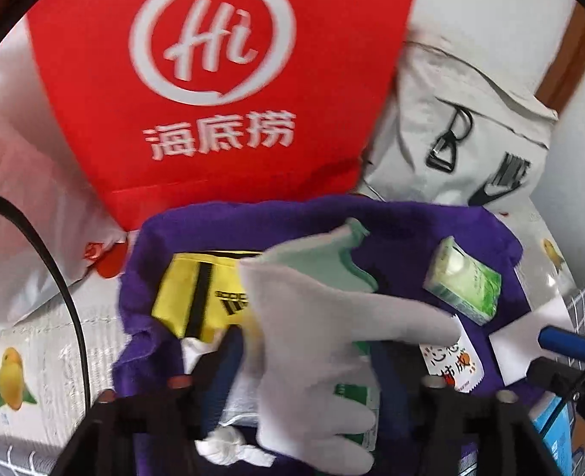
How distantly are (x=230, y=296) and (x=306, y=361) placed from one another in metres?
0.078

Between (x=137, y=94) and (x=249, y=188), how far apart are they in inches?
4.39

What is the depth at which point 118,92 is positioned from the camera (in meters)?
0.110

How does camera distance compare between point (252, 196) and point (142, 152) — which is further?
point (252, 196)

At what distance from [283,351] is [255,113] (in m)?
0.134

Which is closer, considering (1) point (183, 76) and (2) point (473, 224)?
(1) point (183, 76)

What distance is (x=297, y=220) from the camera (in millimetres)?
201

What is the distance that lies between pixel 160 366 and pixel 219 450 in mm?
64

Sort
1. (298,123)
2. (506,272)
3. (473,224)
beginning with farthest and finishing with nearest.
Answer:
1. (473,224)
2. (506,272)
3. (298,123)

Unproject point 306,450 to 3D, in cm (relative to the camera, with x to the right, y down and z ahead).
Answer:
(0.5, 10.1, 9.6)

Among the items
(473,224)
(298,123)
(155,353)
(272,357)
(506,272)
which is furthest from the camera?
(473,224)

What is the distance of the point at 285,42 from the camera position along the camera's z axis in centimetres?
11.3

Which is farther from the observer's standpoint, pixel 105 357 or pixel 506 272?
pixel 506 272

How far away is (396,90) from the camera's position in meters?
0.189

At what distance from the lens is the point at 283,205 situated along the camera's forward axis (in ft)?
0.654

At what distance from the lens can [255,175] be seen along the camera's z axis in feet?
0.623

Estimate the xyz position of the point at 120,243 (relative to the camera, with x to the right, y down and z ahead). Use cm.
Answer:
(-16.0, 0.1, 20.6)

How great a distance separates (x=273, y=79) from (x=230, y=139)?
4.9 centimetres

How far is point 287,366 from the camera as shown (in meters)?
0.105

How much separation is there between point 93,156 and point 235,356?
0.165 metres

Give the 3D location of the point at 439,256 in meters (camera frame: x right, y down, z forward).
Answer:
(0.127, 0.014, 0.203)

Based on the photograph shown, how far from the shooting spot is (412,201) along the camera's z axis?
233 millimetres

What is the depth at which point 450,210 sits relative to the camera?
22.3cm
